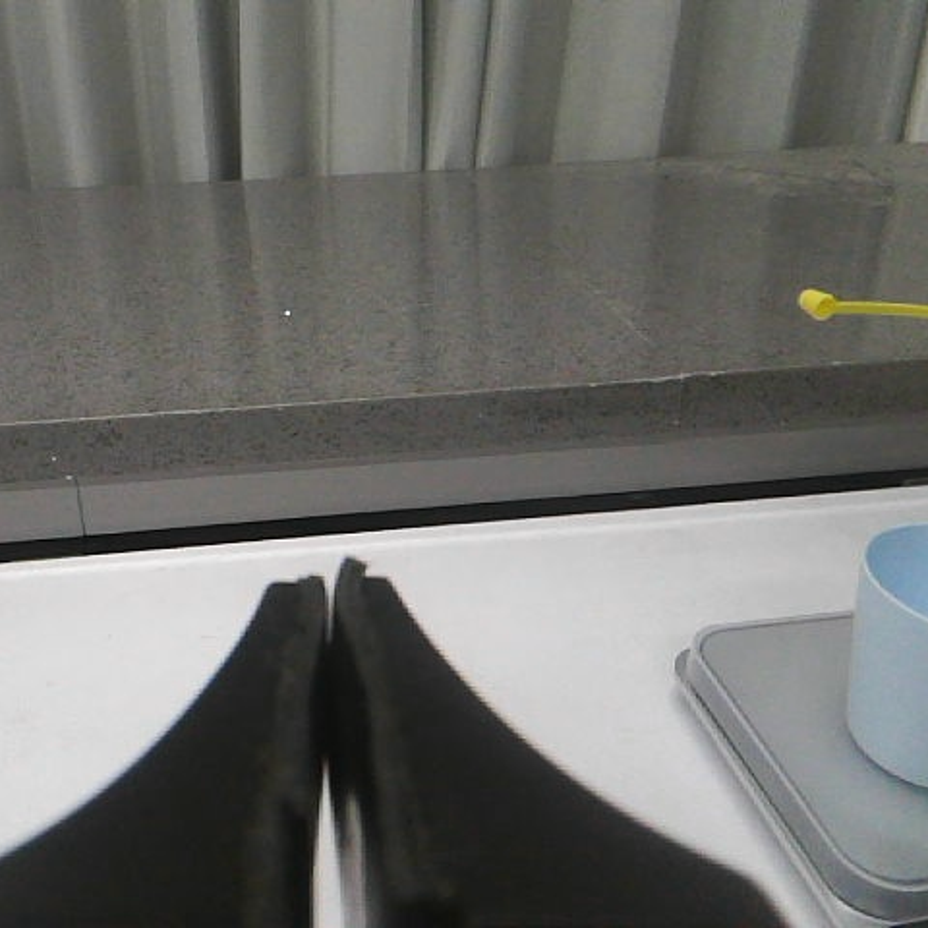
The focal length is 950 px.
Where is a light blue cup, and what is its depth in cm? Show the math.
Location: (898, 617)
Opposite edges: (895, 528), (895, 772)
Apparent span = 772 - 528 = 244 px
Actual span ~ 9.3 cm
Distance from the camera = focal length * actual span / apparent span = 950 * 9.3 / 244 = 36.2 cm
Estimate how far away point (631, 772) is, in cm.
42.6
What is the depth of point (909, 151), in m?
1.125
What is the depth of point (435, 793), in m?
0.069
